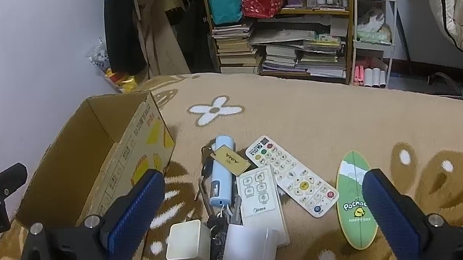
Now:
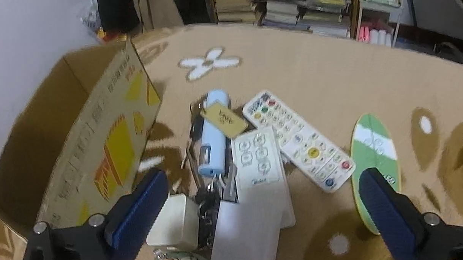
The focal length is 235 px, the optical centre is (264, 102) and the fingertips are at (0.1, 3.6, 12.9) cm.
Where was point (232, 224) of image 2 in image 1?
[238, 242]
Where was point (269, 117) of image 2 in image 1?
[268, 157]
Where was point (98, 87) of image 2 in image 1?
[127, 132]
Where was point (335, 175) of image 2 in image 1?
[322, 203]
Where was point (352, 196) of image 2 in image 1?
[337, 220]
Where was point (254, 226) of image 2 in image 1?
[256, 243]
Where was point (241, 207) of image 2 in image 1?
[245, 229]
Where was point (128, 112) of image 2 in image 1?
[149, 153]
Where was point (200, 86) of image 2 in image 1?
[208, 131]
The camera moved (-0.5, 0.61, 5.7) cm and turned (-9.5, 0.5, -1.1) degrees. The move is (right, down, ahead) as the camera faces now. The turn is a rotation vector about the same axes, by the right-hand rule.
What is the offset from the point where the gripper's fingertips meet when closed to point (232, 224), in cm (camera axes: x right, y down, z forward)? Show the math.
In image 1: (238, 242)
Lens distortion: too large to triangulate
Estimated depth ~ 16.7 cm
Right of the camera ~ -2.5 cm
Down from the camera ~ 9.7 cm
From the fingertips = (right, down, depth) - fingertips = (-2.5, 9.7, 16.7) - (0.1, 3.6, 12.9) = (-2.6, 6.1, 3.8) cm
Is that point where the fingertips would close? no
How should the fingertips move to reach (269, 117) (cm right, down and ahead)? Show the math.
In image 1: (268, 157)
Lens distortion: small
With the camera's turn undone = (268, 157) rotated by (9.5, -0.5, 1.1) degrees = (265, 117)
Shift in x = 265 - 269 = -4 px, too small to triangulate
Estimated depth ~ 26.5 cm
Right of the camera = (x - centre x) * depth / focal length = (269 - 264) * 26.5 / 235 = 0.6 cm
Down from the camera = (y - centre y) * depth / focal length = (117 - 102) * 26.5 / 235 = 1.7 cm
From the fingertips = (right, down, depth) - fingertips = (0.6, 1.7, 26.5) - (0.1, 3.6, 12.9) = (0.5, -1.9, 13.6) cm
Is that point where the fingertips would close? no
